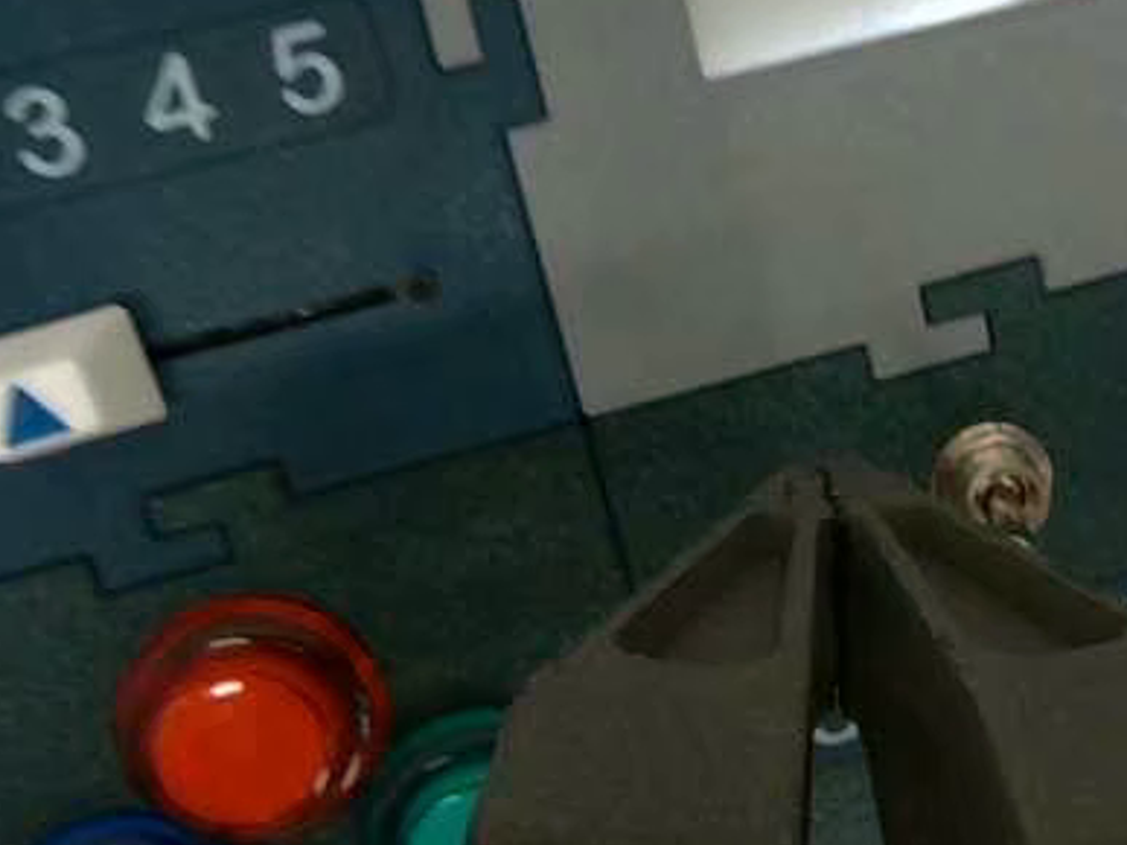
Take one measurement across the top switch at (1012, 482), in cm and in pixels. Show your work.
True size ~ 1.7 cm
Edges: (942, 449), (1053, 501)
Size in pixels = sqrt((1053 - 942)**2 + (501 - 449)**2) = 123 px
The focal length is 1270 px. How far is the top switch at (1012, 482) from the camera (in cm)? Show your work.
Depth = focal length * true size / size in pixels = 1270 * 1.7 / 123 = 17.6 cm
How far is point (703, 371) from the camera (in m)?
0.161
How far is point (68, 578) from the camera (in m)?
0.153
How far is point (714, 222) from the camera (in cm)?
15.8
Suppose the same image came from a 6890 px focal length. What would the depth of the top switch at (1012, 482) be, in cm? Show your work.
Depth = focal length * true size / size in pixels = 6890 * 1.7 / 123 = 95.2 cm
